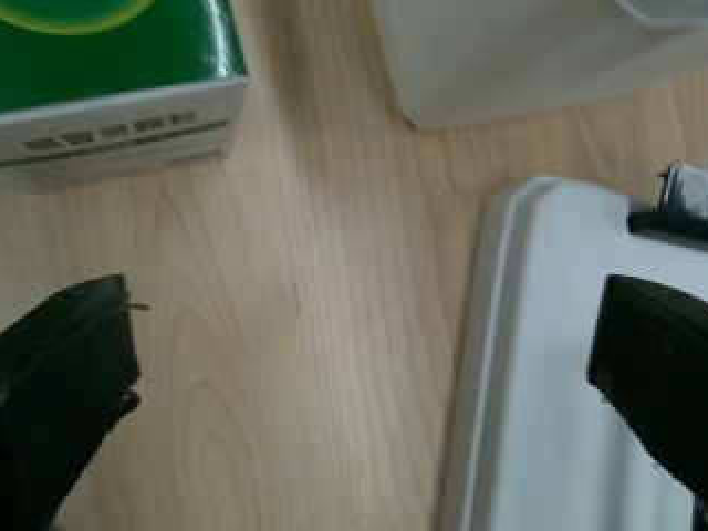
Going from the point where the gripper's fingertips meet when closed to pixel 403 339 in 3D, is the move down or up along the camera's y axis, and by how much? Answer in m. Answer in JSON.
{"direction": "down", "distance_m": 0.026}

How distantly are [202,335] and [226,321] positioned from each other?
11 millimetres

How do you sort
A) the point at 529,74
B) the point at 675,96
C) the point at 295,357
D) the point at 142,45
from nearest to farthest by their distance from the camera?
the point at 142,45
the point at 529,74
the point at 295,357
the point at 675,96

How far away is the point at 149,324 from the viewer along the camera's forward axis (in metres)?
0.181

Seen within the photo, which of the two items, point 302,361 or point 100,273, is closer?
point 100,273

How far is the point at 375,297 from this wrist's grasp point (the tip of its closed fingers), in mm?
99

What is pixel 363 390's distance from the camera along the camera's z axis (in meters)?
0.208

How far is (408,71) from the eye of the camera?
19.3 centimetres

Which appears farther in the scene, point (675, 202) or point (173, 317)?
point (675, 202)

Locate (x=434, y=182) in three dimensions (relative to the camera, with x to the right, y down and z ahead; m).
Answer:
(0.036, -0.038, 0.223)

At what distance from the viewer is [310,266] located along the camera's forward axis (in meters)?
0.203

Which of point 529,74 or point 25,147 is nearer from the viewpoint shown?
point 25,147

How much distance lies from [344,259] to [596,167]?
14.4 cm

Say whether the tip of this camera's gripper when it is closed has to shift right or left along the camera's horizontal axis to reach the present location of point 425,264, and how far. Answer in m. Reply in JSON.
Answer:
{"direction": "right", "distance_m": 0.031}

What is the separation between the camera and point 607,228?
0.221 m

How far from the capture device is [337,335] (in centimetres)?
20.5

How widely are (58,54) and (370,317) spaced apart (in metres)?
0.147

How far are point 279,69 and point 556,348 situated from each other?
16.8cm

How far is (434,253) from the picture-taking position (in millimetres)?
221

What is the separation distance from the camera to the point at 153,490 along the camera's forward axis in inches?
7.04

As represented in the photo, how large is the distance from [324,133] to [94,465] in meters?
0.160

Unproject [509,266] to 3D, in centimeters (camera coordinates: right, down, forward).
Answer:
(6.7, 0.0, 21.3)

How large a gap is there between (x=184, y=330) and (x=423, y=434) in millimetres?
113

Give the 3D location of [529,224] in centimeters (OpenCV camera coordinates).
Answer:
(7.5, -1.8, 21.1)

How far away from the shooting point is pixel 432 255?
221 millimetres

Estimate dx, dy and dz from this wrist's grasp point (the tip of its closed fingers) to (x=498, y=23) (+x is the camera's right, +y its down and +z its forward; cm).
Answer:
(4.0, -7.6, 2.8)

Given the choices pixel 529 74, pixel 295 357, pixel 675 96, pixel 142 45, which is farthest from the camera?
pixel 675 96
